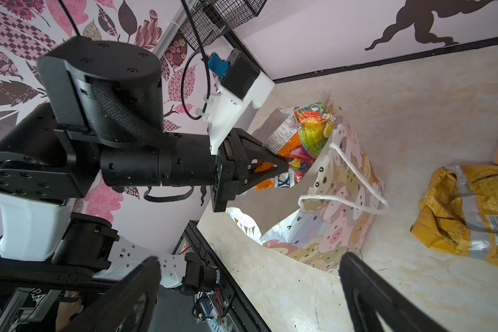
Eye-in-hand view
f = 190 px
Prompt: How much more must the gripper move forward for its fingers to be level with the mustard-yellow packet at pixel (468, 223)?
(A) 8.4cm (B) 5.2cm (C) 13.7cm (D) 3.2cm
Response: C

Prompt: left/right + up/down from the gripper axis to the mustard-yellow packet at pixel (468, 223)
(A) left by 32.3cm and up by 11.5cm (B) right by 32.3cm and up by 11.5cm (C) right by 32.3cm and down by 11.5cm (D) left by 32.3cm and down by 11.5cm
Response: C

